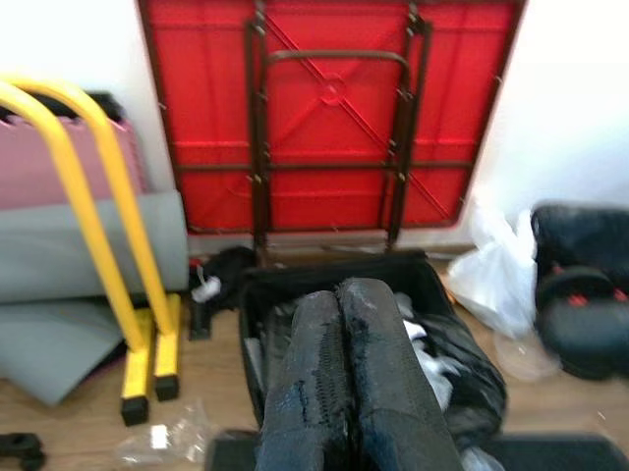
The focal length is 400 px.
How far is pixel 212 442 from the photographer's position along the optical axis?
829 mm

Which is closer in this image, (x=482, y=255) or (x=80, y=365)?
(x=80, y=365)

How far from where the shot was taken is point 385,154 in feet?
3.278

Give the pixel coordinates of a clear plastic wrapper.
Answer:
(162, 443)

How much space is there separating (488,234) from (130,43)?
99.8 centimetres

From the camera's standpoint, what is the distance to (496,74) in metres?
0.919

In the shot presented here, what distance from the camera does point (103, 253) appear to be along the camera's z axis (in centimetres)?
78.2

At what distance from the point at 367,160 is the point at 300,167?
0.170 metres

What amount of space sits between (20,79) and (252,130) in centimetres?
41.8

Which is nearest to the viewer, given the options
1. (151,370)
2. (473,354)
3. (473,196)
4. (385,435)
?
(385,435)

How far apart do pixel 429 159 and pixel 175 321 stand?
0.773m

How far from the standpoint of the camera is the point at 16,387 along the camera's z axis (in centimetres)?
91.8

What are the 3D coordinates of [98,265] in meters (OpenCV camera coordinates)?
(-0.437, 0.064, 0.794)

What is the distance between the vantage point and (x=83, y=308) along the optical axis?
0.908m

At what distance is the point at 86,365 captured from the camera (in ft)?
2.857

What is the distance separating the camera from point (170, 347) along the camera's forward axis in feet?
3.133

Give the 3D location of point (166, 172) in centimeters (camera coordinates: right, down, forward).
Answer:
(-38.6, -15.9, 102.1)

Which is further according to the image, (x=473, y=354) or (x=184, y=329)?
(x=184, y=329)
